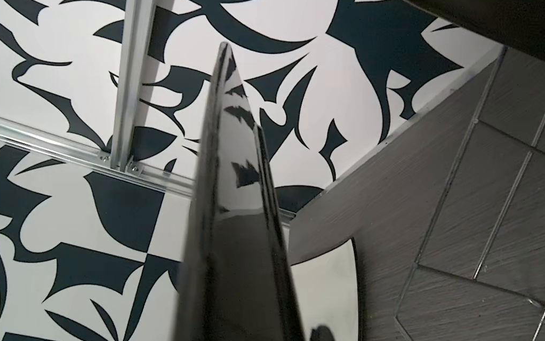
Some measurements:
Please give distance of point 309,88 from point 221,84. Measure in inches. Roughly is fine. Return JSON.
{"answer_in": 18}
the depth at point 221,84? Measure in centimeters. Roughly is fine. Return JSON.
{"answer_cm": 10}
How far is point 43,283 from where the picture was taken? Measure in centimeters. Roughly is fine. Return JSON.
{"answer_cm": 66}
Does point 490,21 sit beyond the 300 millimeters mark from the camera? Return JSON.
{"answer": false}
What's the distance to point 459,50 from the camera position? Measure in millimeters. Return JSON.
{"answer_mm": 450}
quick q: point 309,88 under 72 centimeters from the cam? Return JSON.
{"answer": true}
